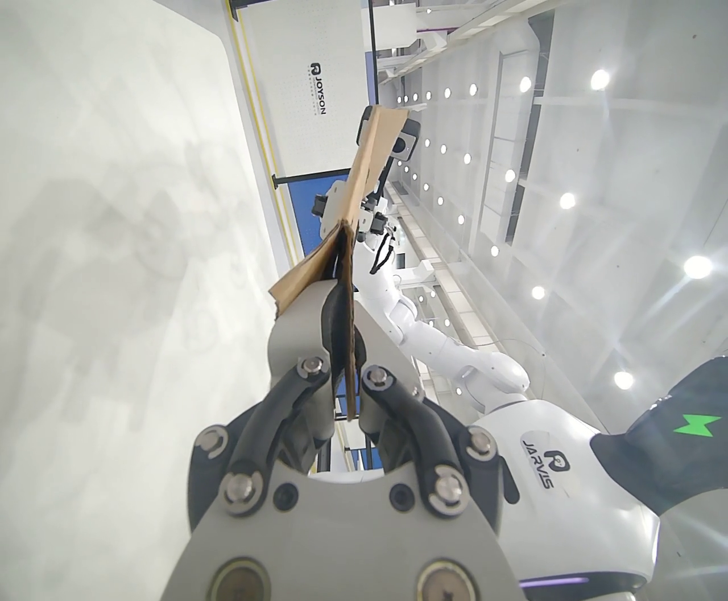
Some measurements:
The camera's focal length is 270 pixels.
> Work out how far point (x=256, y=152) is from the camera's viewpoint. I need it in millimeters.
approx. 2459 mm
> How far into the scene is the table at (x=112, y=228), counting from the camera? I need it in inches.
approx. 8.4 in
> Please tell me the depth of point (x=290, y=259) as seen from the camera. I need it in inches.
approx. 129.0 in
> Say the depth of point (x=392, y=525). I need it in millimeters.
approx. 53 mm
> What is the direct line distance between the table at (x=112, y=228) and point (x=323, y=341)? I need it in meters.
approx. 0.230 m
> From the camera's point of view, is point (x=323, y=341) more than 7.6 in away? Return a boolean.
false
